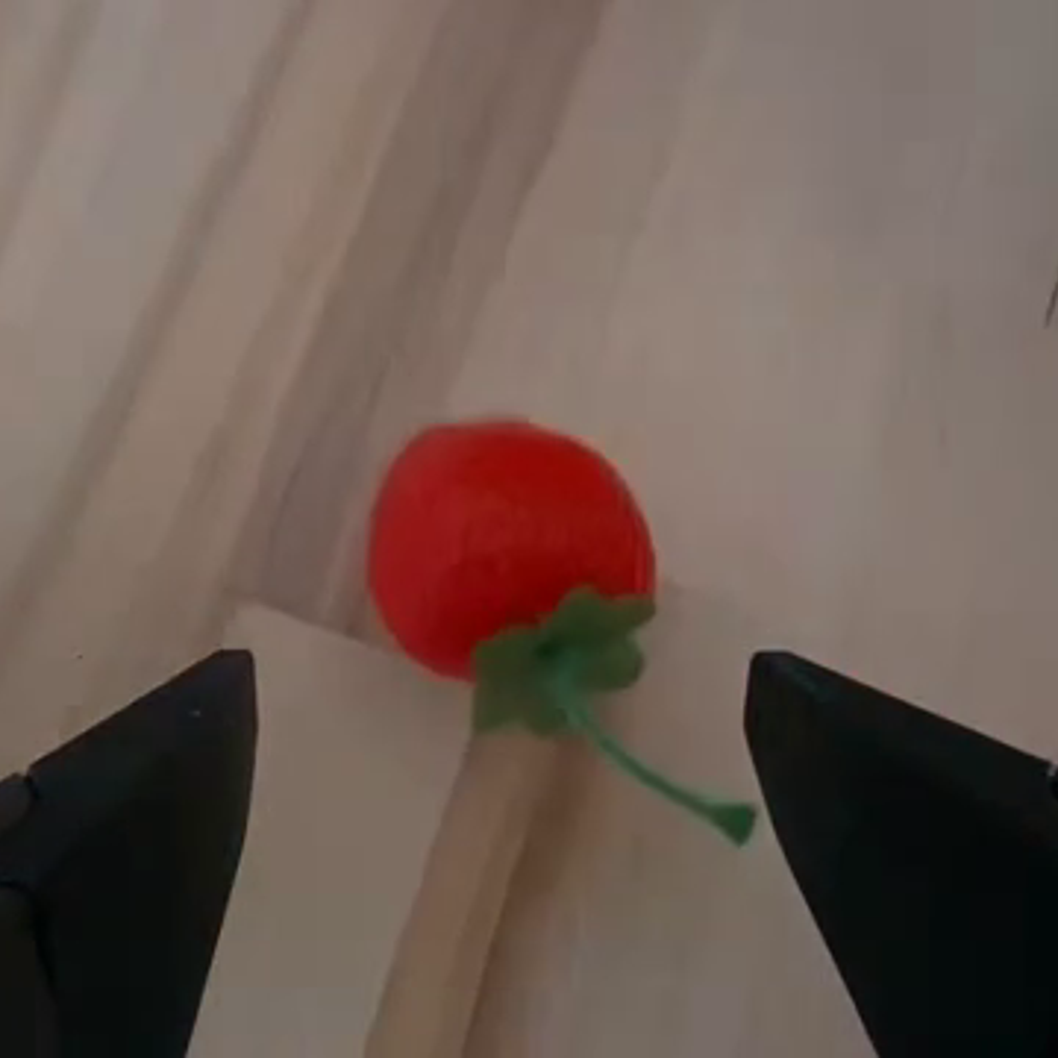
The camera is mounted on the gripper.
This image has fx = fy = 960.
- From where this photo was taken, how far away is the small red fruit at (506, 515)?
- Depth: 12 cm.
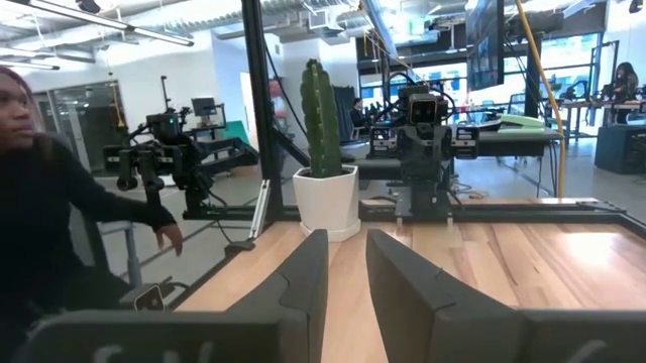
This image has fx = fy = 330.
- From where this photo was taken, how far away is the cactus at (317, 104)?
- Depth: 64 cm.
